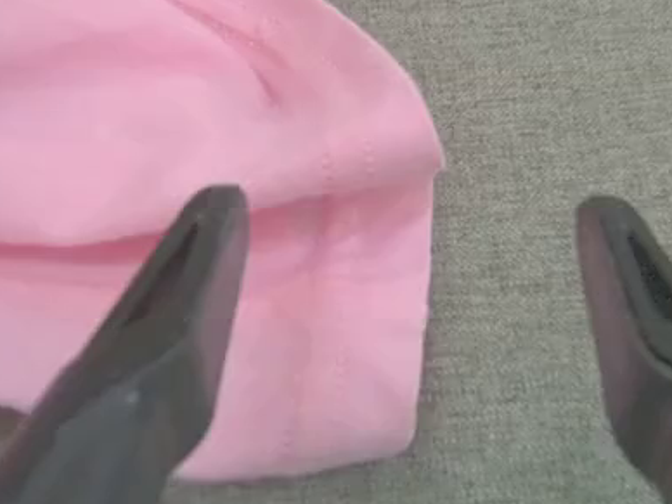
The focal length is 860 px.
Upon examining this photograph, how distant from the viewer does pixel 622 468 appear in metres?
0.135

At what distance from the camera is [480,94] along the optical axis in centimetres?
16.2

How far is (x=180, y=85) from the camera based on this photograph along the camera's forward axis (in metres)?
0.153

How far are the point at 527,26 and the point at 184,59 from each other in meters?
0.068

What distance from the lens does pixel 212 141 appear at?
14.8 cm

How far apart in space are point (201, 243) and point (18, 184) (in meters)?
0.063

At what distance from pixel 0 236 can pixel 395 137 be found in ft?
0.222

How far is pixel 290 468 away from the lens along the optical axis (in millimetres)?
142

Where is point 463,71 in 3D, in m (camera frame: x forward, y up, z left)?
(0.164, 0.035, -0.025)

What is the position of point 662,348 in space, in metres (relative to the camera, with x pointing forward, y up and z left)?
(0.082, -0.009, -0.031)

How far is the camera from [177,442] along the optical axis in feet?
0.282

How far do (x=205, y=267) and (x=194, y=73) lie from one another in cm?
7.3

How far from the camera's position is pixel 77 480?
0.236 ft

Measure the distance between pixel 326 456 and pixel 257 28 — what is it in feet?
0.256

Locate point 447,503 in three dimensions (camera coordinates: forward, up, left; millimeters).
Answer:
(138, -39, -18)

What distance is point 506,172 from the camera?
0.155 m

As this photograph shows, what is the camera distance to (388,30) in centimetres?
17.0
